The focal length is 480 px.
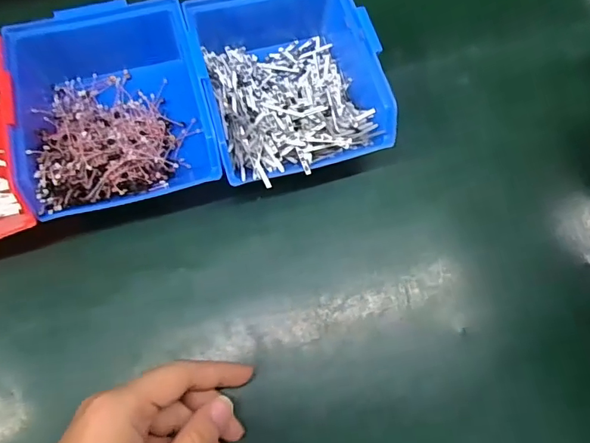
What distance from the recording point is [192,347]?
0.316 m

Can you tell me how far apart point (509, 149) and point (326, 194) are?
15.7 centimetres

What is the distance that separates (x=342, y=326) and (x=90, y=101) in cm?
25.3

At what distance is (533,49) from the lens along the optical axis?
41.3 centimetres

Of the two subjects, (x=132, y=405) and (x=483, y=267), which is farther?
(x=483, y=267)

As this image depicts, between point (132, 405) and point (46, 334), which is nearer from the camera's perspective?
point (132, 405)

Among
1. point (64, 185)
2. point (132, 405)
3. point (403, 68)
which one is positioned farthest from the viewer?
point (403, 68)

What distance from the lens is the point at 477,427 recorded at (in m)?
0.325

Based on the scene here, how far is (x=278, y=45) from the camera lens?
1.301 feet

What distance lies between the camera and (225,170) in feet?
1.036

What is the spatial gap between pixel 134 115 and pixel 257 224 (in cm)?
12.6

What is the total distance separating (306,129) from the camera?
1.105ft

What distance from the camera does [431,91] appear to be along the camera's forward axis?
396 millimetres

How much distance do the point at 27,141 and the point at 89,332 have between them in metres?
0.134

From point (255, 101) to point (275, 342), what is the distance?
0.561 feet

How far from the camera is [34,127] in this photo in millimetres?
315

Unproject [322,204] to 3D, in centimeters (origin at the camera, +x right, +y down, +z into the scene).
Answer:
(2.1, -1.4, 36.2)

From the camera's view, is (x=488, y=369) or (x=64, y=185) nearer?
(x=64, y=185)

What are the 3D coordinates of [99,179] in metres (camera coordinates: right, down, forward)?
(-0.131, -0.029, 0.316)

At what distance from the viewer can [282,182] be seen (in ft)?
1.187

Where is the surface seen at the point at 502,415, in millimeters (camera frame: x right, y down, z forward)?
(139, 130, 330)

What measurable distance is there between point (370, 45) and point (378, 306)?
0.184m

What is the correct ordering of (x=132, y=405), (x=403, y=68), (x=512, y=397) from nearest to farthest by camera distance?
(x=132, y=405) < (x=512, y=397) < (x=403, y=68)
